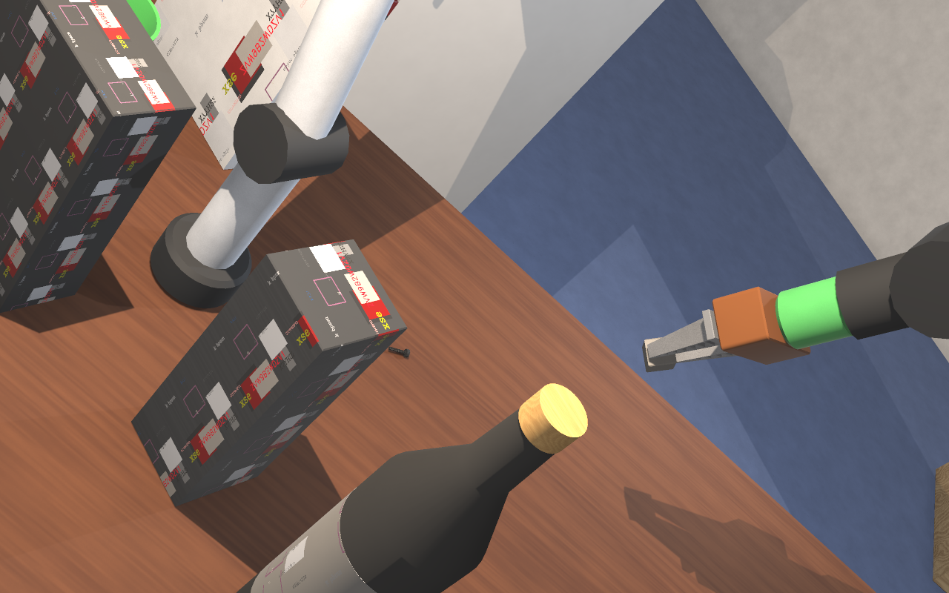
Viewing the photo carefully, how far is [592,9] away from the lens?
189.1 centimetres

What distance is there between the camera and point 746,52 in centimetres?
389.9

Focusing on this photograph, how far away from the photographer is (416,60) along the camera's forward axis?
1884 mm

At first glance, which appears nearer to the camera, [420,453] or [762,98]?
[420,453]

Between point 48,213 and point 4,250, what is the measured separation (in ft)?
0.21

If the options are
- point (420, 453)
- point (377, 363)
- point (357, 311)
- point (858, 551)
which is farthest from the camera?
point (858, 551)

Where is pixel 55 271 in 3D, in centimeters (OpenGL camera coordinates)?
(-27.7, 1.6, -73.0)

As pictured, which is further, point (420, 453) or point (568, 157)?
point (568, 157)

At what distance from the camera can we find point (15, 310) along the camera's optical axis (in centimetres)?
74.3

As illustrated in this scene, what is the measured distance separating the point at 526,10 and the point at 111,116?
52.36 inches

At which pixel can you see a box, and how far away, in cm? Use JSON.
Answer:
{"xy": [266, 368], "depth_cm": 64.4}

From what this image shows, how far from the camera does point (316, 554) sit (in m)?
0.62

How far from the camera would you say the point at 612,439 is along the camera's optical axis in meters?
1.05

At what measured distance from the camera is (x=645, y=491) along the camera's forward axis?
103.4 cm

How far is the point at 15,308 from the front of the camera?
2.430ft

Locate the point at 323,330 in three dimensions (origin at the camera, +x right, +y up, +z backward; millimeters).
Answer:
(-85, -19, -619)

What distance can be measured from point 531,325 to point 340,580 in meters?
0.50

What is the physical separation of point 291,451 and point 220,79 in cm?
32.5
